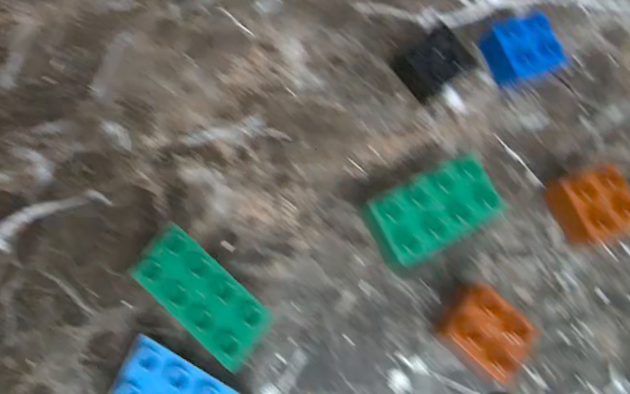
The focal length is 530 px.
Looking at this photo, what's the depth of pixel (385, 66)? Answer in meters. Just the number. 0.324
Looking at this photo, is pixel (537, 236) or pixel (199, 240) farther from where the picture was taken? pixel (537, 236)
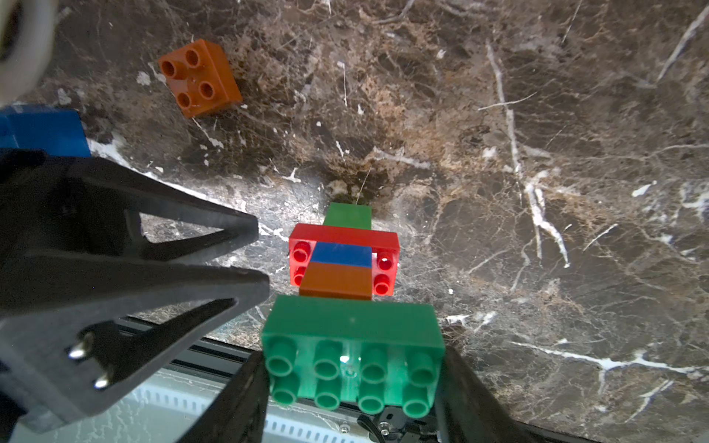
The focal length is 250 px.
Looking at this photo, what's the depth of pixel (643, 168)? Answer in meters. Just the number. 0.171
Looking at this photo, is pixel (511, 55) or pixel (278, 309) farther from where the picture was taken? pixel (511, 55)
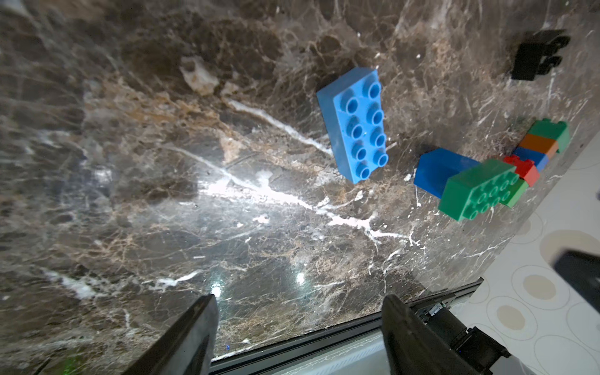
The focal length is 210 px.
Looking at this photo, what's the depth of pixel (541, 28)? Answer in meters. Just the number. 0.207
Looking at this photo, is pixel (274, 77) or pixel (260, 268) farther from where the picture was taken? pixel (260, 268)
